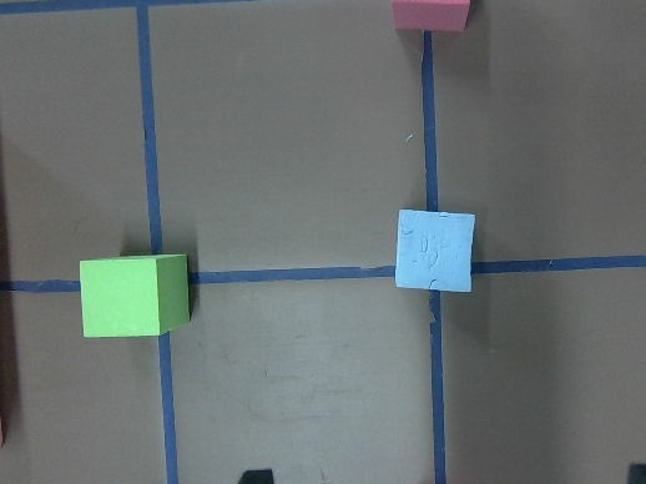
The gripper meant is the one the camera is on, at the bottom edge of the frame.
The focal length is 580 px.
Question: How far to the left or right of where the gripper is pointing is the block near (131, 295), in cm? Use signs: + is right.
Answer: -22.9

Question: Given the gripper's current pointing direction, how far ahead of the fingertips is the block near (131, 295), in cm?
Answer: 29.7

